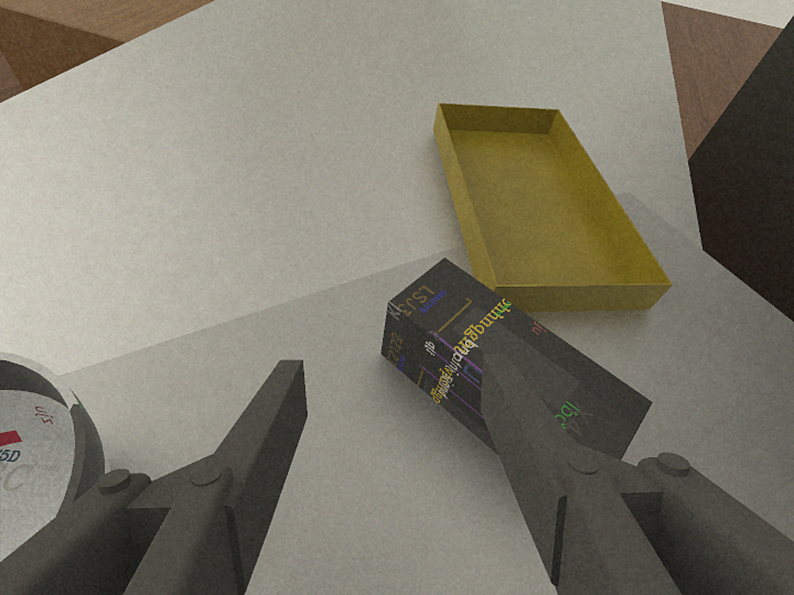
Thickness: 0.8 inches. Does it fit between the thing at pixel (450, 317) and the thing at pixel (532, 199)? Yes
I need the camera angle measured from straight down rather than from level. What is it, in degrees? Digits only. 39
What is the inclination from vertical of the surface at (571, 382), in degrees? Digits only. 90
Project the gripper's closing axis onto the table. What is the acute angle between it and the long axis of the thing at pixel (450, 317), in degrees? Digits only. 44
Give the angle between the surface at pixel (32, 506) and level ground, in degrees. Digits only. 0
